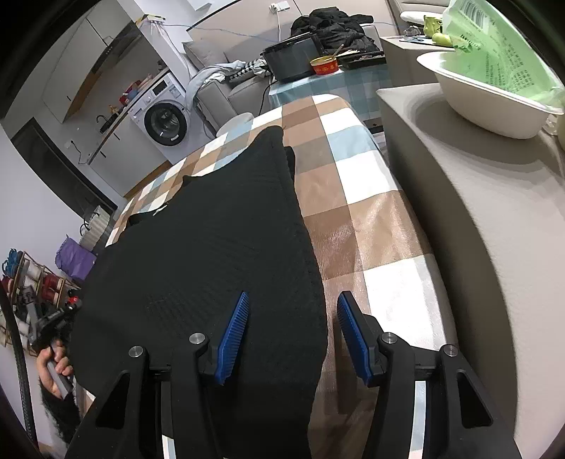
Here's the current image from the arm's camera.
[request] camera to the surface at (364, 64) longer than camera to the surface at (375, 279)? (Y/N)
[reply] Y
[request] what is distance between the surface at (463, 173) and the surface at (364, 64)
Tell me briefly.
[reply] It comes to 0.934 meters.
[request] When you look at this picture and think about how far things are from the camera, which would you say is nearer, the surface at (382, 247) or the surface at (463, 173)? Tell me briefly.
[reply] The surface at (463, 173) is the nearer one.
